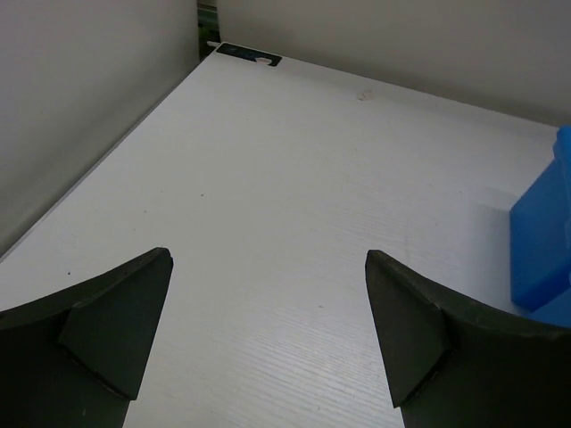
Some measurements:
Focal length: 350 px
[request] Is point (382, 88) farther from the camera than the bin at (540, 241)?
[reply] Yep
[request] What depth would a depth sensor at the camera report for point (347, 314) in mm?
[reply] 326mm
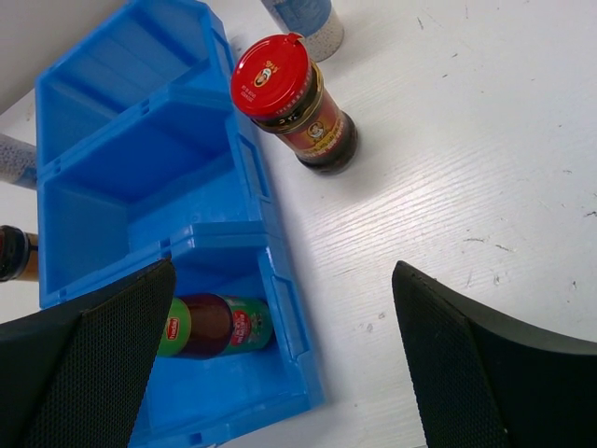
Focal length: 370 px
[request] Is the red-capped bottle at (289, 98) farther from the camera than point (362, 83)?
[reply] Nope
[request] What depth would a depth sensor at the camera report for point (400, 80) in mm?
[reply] 367mm
